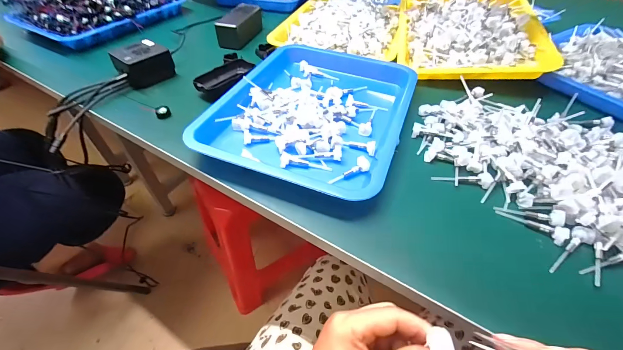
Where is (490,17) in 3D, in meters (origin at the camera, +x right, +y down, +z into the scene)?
(0.325, -0.286, 0.517)

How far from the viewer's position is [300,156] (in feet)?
1.228

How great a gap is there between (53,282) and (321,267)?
875 millimetres

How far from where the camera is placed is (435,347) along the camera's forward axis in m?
0.207

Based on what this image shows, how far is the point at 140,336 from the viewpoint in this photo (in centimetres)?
92.3

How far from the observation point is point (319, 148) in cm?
38.4

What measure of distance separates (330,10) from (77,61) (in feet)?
1.852

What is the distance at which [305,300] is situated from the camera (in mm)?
492

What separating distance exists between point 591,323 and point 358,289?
335mm

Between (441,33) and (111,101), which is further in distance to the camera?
(441,33)

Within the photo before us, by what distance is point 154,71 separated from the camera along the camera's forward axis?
1.670 feet

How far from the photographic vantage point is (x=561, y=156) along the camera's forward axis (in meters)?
0.350

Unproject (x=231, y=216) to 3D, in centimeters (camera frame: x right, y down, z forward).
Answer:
(-19.0, 10.0, 67.8)

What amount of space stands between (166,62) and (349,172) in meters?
0.400

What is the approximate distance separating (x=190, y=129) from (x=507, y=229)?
399 mm

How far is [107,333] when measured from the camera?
93.8 cm

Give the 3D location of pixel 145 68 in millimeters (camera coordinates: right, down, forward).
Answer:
(-290, -185, 496)

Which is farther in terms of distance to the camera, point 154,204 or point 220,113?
point 154,204

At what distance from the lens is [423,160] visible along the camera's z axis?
38.7 cm

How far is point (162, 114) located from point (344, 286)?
16.90 inches

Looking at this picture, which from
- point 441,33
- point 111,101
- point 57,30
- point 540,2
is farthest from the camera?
point 540,2

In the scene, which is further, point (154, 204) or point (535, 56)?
point (154, 204)

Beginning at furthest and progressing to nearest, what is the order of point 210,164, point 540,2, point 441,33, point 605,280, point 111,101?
point 540,2
point 441,33
point 111,101
point 210,164
point 605,280
